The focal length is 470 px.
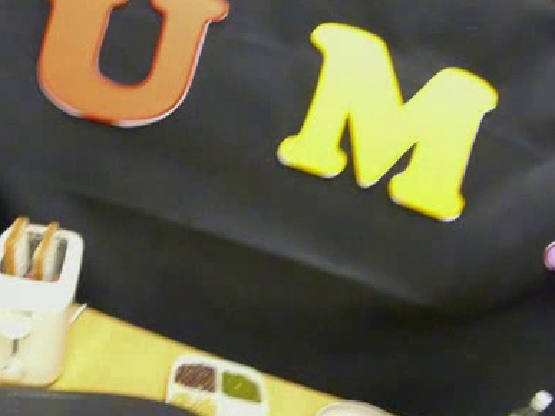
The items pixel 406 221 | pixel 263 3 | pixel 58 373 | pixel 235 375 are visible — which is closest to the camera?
pixel 58 373

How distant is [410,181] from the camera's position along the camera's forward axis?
81.5cm

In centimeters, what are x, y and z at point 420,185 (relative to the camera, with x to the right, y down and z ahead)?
(26.5, -5.3, 81.4)

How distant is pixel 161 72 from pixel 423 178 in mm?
508

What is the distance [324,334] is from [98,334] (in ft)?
1.44

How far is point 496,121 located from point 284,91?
397 millimetres

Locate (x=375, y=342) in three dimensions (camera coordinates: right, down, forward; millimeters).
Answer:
(205, 286, 863)

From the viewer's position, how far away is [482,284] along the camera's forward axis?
2.599 ft

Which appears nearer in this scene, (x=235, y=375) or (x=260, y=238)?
(x=235, y=375)

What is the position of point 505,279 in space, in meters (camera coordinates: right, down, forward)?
(0.439, 0.124, 0.781)

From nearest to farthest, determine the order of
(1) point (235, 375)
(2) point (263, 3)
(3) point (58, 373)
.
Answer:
1. (3) point (58, 373)
2. (1) point (235, 375)
3. (2) point (263, 3)

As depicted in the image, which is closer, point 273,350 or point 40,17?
point 40,17

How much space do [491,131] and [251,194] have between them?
47.4cm

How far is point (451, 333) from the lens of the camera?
0.82 meters

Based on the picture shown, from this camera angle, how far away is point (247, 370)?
67.9 centimetres

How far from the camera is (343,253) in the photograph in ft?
2.78

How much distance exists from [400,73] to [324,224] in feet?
1.13

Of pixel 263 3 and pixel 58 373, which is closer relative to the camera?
pixel 58 373

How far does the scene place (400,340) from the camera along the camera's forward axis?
0.85 metres

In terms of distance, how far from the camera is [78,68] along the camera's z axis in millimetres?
752

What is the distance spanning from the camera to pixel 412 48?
0.77m

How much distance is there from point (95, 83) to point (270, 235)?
44.8cm

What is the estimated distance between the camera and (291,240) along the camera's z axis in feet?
2.76
